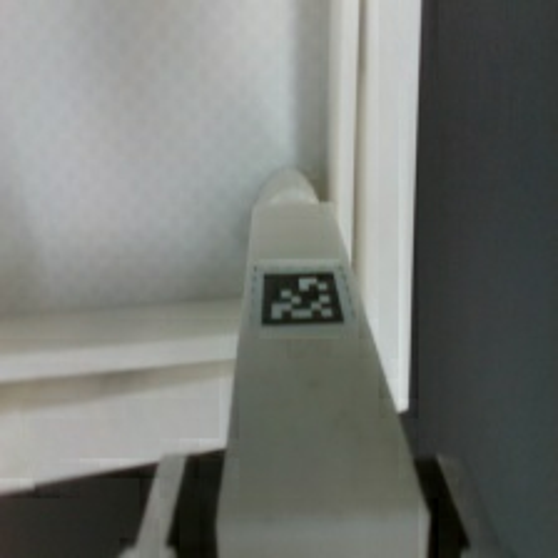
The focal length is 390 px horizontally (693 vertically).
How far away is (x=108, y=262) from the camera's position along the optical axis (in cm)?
18.6

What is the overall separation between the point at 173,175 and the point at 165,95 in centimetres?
2.0

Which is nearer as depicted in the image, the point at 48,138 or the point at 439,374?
the point at 48,138

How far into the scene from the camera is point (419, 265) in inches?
7.89

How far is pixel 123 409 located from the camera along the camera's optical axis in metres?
0.171

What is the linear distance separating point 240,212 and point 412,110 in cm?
8.0

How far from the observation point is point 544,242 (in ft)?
0.670

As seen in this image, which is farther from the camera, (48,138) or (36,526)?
(36,526)

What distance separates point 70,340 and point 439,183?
17.8 cm

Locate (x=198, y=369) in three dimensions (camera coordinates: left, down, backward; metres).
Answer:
(0.038, 0.024, -0.176)

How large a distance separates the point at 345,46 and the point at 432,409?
0.412 ft

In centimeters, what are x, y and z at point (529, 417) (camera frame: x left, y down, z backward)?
(-13.9, 4.5, -22.3)

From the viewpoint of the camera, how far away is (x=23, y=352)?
17.3 cm

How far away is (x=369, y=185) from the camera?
16.3 cm

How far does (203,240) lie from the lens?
188 mm

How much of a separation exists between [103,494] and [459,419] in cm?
19.5

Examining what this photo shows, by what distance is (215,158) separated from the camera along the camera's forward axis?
0.182 metres

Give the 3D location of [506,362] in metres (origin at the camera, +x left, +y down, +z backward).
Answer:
(-0.122, 0.027, -0.215)

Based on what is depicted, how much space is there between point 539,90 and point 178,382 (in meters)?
0.187

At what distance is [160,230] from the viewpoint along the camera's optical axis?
0.608ft
